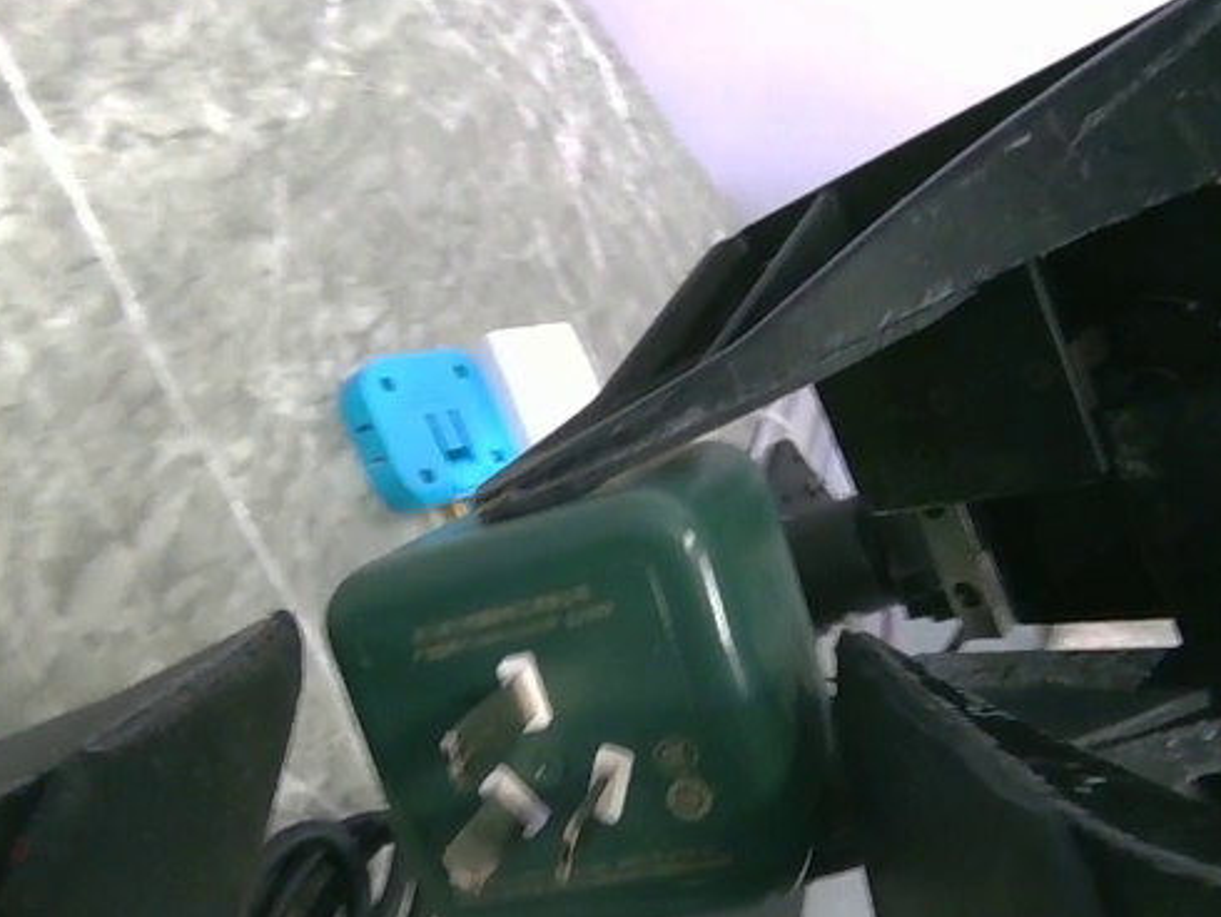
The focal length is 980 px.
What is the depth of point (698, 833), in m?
0.12
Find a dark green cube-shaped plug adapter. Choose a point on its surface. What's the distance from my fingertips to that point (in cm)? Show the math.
Where the fingertips would meet: pixel (563, 645), depth ≈ 14.9 cm
Dark green cube-shaped plug adapter: pixel (586, 684), depth ≈ 12.1 cm
Forward = object depth − fingertip depth = 12.1 − 14.9 = -2.8 cm
Right of the fingertips ≈ 0.4 cm
Down from the fingertips ≈ 0.1 cm
Total distance = √(forward² + right² + down²) = √((-2.8)² + 0.4² + 0.1²) = 2.8 cm
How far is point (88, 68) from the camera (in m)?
0.32
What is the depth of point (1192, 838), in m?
0.07
